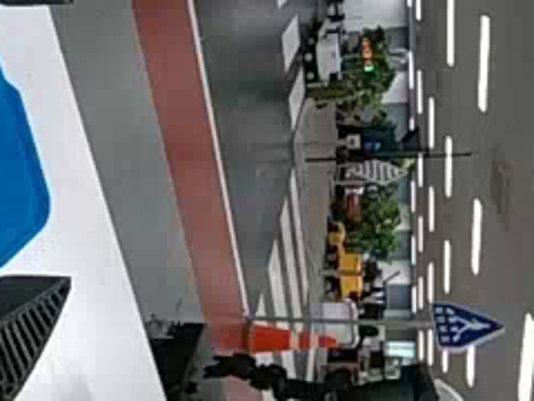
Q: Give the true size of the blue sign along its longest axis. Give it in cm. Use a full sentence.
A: The true length of the blue sign, not its pixel size, is 48 cm.
